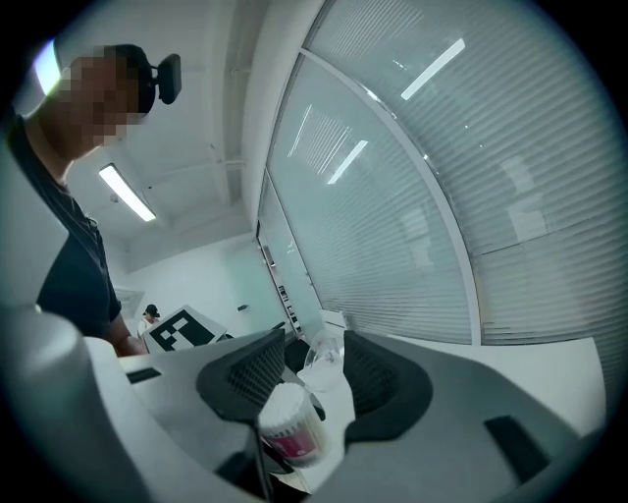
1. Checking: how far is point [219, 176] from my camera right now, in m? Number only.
2.327
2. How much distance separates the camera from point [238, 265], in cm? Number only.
287.7
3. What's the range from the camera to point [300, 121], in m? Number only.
0.724
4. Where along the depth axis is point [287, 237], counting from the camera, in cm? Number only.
142.0
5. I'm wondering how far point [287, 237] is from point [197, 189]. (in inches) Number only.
103.0
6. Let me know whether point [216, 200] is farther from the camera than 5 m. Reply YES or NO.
NO
